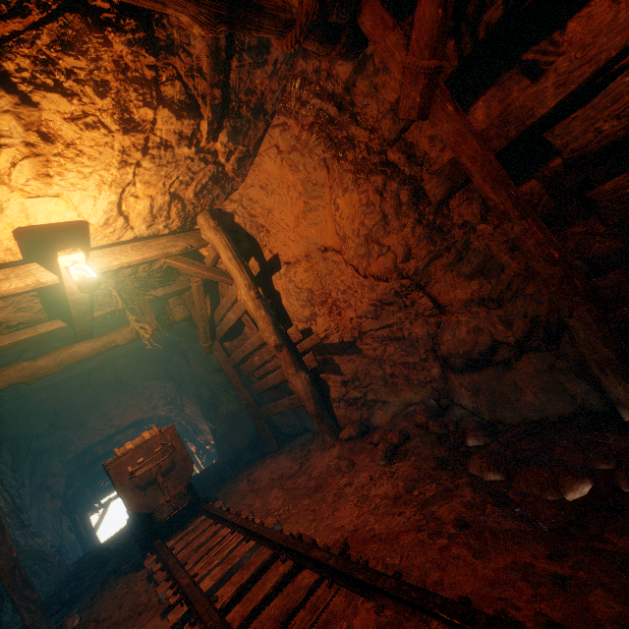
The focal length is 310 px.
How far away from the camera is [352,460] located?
13.4 feet

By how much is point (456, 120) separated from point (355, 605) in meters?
3.23

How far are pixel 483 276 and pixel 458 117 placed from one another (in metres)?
1.48

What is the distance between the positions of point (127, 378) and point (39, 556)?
5.16m

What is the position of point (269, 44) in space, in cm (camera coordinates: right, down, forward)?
(-47, -281, 328)

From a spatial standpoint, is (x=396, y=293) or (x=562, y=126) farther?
(x=396, y=293)

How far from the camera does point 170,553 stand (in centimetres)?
382

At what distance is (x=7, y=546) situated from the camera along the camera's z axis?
4566 millimetres

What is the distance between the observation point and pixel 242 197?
211 inches

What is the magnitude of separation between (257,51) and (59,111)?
6.44 feet

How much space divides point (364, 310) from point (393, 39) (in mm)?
2868

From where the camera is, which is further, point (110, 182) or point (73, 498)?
point (73, 498)

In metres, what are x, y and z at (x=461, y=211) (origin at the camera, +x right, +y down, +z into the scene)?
(1.41, -0.99, 3.02)

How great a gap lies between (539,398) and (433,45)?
2993 millimetres

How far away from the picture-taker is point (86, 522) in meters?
13.1

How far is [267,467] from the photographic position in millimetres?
5922

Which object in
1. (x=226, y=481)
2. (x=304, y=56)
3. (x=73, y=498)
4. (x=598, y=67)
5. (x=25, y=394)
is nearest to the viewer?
(x=598, y=67)

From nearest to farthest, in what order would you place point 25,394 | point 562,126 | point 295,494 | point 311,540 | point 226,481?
point 562,126, point 311,540, point 295,494, point 226,481, point 25,394

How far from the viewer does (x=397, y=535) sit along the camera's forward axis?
2.22 meters

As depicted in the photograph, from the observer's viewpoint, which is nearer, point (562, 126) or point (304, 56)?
point (562, 126)

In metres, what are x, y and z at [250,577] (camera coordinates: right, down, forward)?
(-0.55, 2.25, 2.70)

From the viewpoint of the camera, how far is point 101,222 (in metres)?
4.25

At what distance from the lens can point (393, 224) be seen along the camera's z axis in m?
3.52
